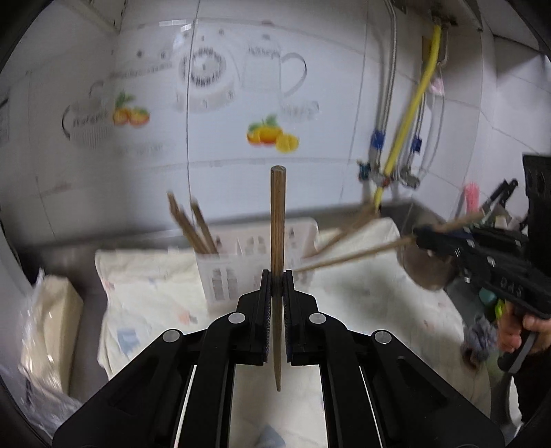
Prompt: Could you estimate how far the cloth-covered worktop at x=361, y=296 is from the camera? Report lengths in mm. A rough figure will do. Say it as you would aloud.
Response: Three hundred ninety-seven millimetres.

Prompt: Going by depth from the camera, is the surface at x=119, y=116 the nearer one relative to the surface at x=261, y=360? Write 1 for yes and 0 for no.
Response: 0

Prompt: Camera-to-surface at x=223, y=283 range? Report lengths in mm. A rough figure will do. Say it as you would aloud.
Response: Two hundred ninety-three millimetres.

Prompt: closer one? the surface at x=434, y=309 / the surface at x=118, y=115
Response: The surface at x=118, y=115.

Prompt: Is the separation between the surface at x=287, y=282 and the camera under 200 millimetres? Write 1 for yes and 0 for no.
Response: 1

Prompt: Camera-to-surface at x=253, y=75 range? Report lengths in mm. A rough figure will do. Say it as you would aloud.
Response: Two hundred seventy-seven millimetres.

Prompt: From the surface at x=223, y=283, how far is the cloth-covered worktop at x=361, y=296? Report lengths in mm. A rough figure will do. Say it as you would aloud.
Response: Two hundred eighty-one millimetres.

